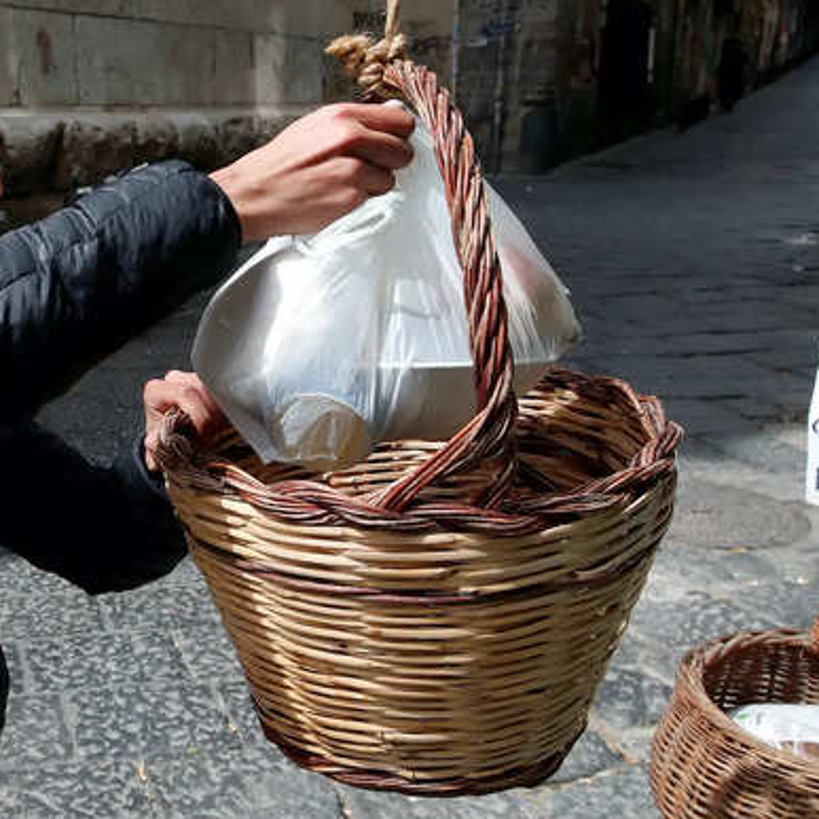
From the viewpoint of this photo, the large wicker basket at x=439, y=559 is 1.50 meters away.
Along the camera's viewing axis, the basket rim at x=439, y=511 is 1.48 meters out.
Along the camera's viewing axis, the white plastic bag is 1.64 meters out.
Measured from the camera, the surface at x=735, y=661 is 2.19 meters away.
The vector from the large wicker basket at x=439, y=559 to the white plastic bag at x=371, y=329 has a length of 0.27 meters.
The distance from the camera to the surface at x=348, y=259 is 1.63 meters.
From the viewpoint of this photo, the surface at x=320, y=743 is 1.69 meters away.
